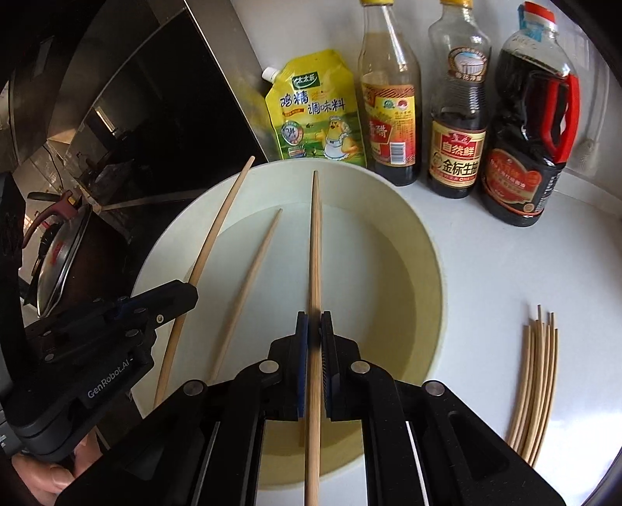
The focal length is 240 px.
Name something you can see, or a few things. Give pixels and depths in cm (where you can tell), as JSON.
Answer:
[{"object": "bowl", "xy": [424, 249], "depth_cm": 15.6}, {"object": "pot lid", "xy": [58, 265]}]

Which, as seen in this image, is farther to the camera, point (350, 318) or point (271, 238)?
point (271, 238)

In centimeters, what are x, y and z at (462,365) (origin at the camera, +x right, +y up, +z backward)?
(13.1, -8.7, -16.6)

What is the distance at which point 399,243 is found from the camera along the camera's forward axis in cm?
20.0

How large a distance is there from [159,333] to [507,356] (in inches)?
14.16

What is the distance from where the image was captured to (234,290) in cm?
24.0

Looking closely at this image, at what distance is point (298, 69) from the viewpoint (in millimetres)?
233

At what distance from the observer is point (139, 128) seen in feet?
0.914

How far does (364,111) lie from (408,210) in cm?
18.1

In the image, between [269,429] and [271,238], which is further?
[271,238]

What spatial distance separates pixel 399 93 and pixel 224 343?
29.0cm

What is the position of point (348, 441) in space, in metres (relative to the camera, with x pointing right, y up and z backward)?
(0.026, -0.124, -0.134)

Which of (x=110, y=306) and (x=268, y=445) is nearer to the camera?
(x=110, y=306)

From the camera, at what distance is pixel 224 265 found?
26.1 centimetres

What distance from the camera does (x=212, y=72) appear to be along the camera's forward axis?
0.611 ft

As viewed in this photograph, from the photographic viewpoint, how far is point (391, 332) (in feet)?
0.584

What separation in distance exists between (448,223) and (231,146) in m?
0.295

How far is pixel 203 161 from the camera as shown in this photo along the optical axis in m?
0.326
